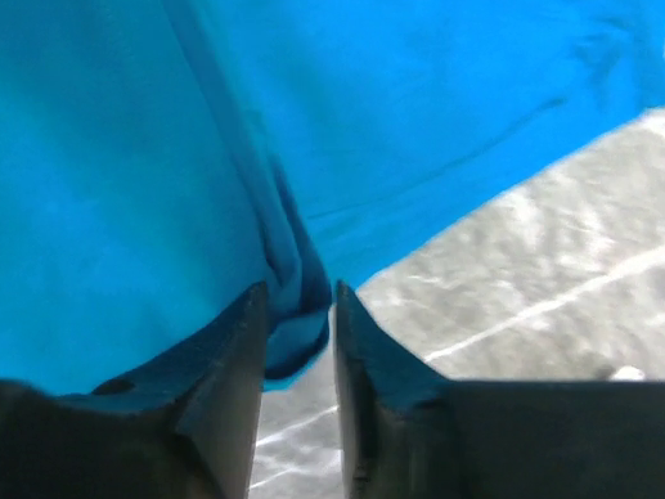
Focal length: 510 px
Q: The teal shirt at 293,295 — depth?
A: 18.0cm
Q: Give the depth of the point at 510,221 relative to the camera.
A: 22.6cm
Q: what depth is the point at 485,121 at
A: 20.3cm
Q: Which one's nearer, the point at 93,108 or the point at 557,461?
A: The point at 557,461
Q: Which one is closer up, the point at 641,457 or the point at 664,174?
A: The point at 641,457
Q: Could you estimate how far the point at 230,453 is from the camera?
A: 10.1cm
